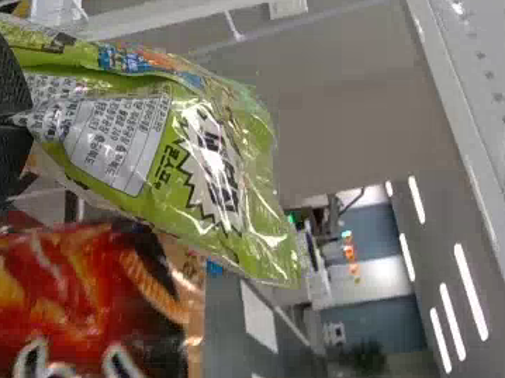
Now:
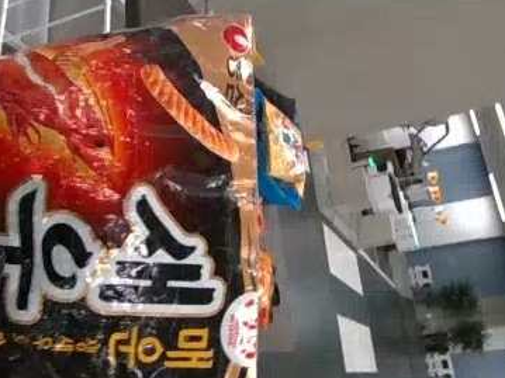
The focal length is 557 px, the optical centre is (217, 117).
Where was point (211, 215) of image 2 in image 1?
[166, 367]
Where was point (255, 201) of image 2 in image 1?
[199, 354]
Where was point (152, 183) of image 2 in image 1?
[124, 343]
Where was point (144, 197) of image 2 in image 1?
[117, 354]
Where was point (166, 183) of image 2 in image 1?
[134, 343]
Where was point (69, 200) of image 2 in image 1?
[62, 356]
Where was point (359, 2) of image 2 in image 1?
[283, 86]
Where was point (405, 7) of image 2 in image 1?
[324, 94]
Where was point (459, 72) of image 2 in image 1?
[370, 152]
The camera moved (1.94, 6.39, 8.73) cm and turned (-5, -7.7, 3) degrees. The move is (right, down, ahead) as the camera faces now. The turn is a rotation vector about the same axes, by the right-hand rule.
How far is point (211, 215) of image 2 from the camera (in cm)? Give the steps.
Match in image 1: (166, 367)
Lens distortion: small
With the camera's turn undone = (166, 367) rotated by (5, 7.7, -3) degrees = (253, 311)
Disparity in y = 311 - 215 = 96 px
Pixels from centre = 311 - 117 = 194 px
Depth = (focal length * move down - pixels from centre * move ahead) / disparity = (557 * 6.39 - 194 * 8.73) / 96 = (3559.23 - 1693.62) / 96 = 1865.61 / 96 = 19.4 cm
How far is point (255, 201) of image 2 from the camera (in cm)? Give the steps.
Match in image 1: (199, 354)
Lens distortion: small
With the camera's turn undone = (199, 354) rotated by (5, 7.7, -3) degrees = (284, 298)
Disparity in y = 298 - 201 = 97 px
Pixels from centre = 298 - 117 = 181 px
Depth = (focal length * move down - pixels from centre * move ahead) / disparity = (557 * 6.39 - 181 * 8.73) / 97 = (3559.23 - 1580.13) / 97 = 1979.1 / 97 = 20.4 cm
